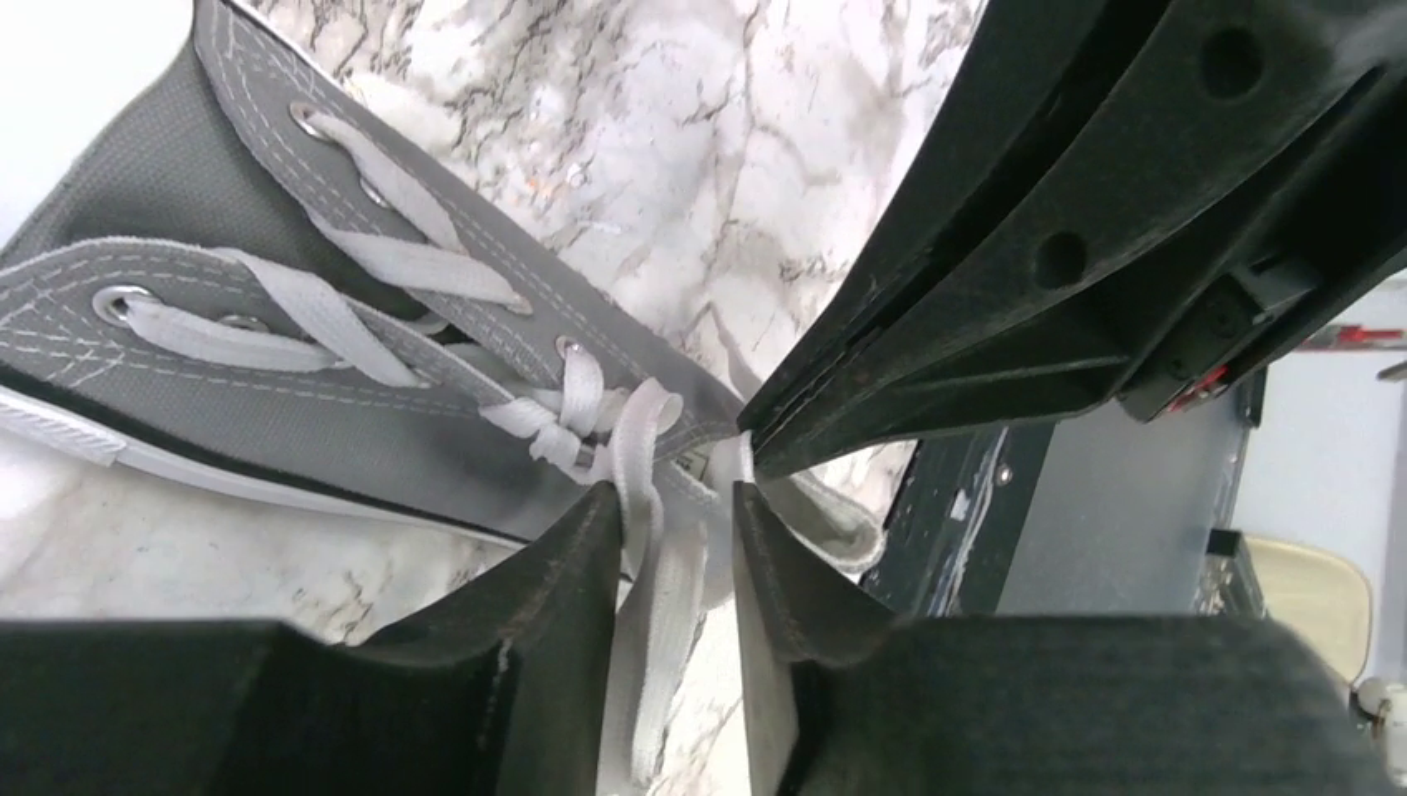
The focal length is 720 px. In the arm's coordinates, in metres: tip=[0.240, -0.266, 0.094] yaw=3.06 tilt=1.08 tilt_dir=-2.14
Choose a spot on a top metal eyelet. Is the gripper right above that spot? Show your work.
Top metal eyelet: pixel (115, 299)
Going straight down, the gripper lands at: (667, 496)
Offset right in the image ≈ -0.089 m
Offset up in the image ≈ 0.036 m
Image right, in the arm's axes = (cos(yaw), sin(yaw)) = (cos(3.06), sin(3.06)) = (-0.997, 0.082)
Image up, in the arm's axes = (-sin(yaw), cos(yaw)) = (-0.082, -0.997)
Move = offset right × image right + offset up × image up = -0.089 × (-0.997, 0.082) + 0.036 × (-0.082, -0.997) = (0.086, -0.043) m
Target = tip + move = (0.240, -0.266) + (0.086, -0.043) = (0.326, -0.309) m
Distance to move = √(0.086² + (-0.043)²) = 0.096 m
Lined up (within 0.02 m)? 0.096 ≥ 0.02, so no
